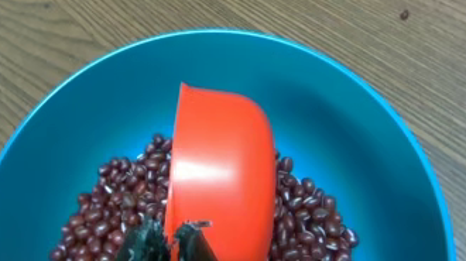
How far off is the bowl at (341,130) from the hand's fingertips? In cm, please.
About 12.4 centimeters.
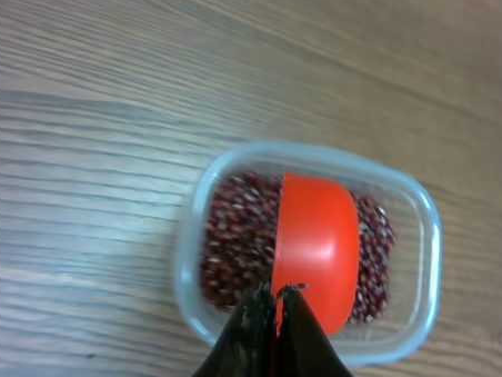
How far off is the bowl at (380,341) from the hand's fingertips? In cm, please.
About 14.6 centimeters.
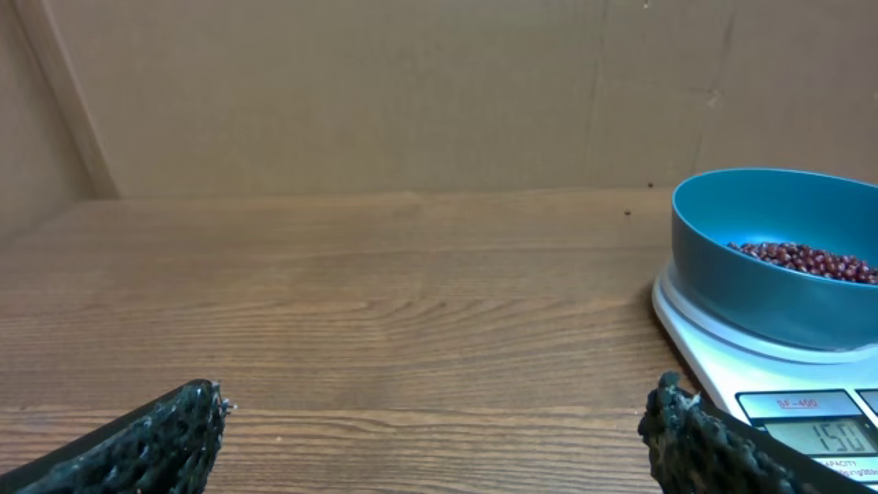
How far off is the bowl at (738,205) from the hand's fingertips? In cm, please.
About 37.9 centimeters.
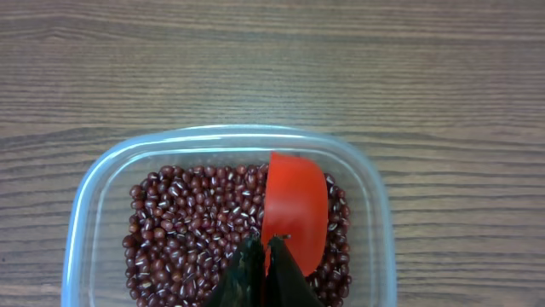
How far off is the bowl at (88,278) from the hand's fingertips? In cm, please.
About 10.3 centimeters.
